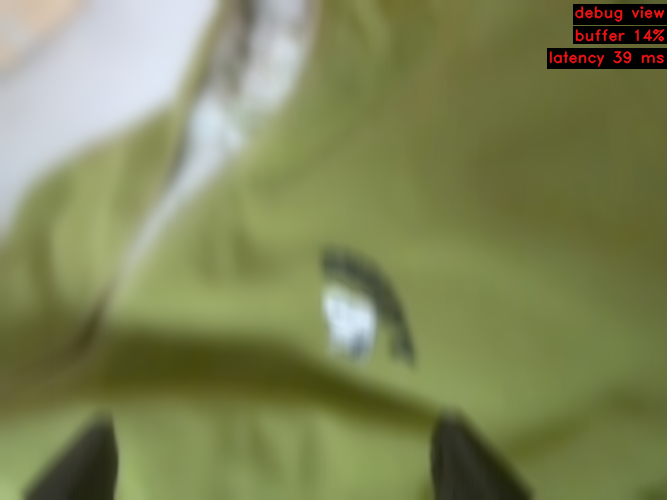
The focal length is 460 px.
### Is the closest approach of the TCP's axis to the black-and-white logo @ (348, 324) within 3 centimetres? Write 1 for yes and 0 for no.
0

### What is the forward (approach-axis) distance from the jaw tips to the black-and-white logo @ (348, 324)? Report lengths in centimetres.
Approximately 9.6 centimetres.

